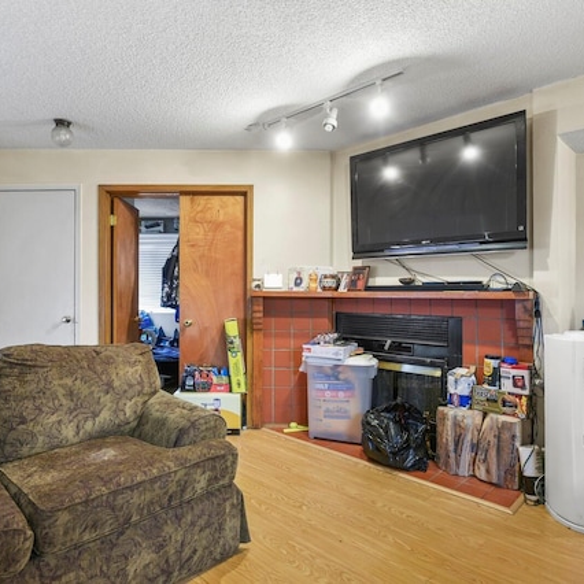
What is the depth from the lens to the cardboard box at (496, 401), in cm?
250.0
